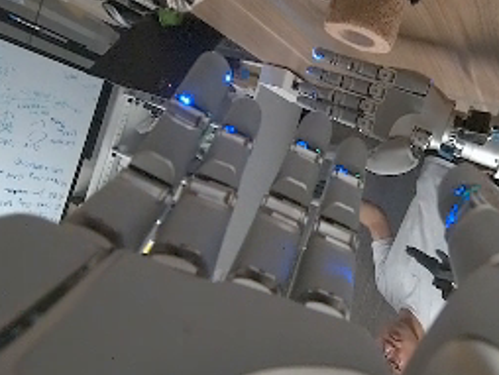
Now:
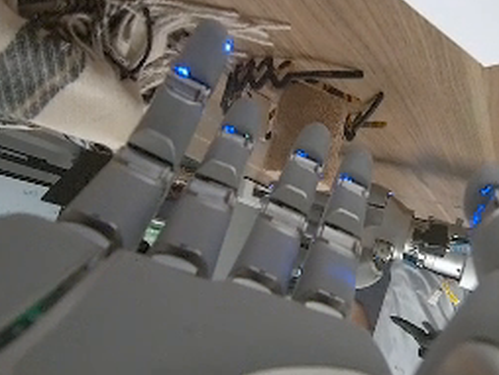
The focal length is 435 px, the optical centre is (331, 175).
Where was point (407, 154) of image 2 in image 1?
[462, 37]
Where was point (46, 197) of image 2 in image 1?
[91, 70]
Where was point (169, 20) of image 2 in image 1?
out of view
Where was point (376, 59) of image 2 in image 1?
out of view
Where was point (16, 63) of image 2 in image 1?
out of view
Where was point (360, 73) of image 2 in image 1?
out of view
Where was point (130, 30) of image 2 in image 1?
out of view
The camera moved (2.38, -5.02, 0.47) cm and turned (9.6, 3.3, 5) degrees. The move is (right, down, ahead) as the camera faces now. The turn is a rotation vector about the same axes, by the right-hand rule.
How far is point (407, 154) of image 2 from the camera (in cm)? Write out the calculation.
In image 1: (462, 37)
Lens distortion: small, but non-square pixels can throw off triangulation
Depth by eye ~ 51.1 cm
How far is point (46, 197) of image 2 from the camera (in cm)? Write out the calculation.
In image 1: (91, 70)
Lens distortion: small, but non-square pixels can throw off triangulation
Depth by eye ~ 95.7 cm
